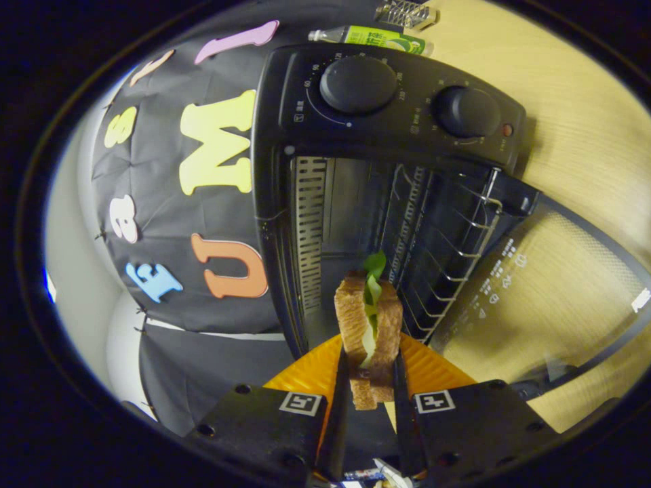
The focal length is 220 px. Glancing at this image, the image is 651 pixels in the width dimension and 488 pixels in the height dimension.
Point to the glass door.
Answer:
[555, 298]

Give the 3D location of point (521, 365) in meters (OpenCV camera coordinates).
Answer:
(0.137, 0.107, 0.084)

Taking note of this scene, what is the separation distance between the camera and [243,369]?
72.6 cm

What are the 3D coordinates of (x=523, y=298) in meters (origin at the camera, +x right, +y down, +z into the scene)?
(0.142, 0.048, 0.106)

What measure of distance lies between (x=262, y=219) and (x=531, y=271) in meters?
0.183

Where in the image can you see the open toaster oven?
(365, 176)

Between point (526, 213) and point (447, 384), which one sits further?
point (526, 213)

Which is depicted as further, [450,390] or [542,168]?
[542,168]

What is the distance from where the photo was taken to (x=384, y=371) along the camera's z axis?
0.097 metres

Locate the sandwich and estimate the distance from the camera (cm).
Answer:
(369,339), 10.3 cm

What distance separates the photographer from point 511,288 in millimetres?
120

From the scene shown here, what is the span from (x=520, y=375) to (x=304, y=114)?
0.236m

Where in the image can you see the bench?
[596, 122]

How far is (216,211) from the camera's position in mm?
649

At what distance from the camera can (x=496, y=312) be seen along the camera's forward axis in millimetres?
132

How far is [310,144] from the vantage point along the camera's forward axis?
92mm

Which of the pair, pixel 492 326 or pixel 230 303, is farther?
pixel 230 303

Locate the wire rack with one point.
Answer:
(433,244)

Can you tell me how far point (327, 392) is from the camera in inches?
2.75

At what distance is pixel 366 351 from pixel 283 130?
0.133 m

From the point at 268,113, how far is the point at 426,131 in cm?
8.1

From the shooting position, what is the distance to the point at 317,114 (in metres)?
0.083
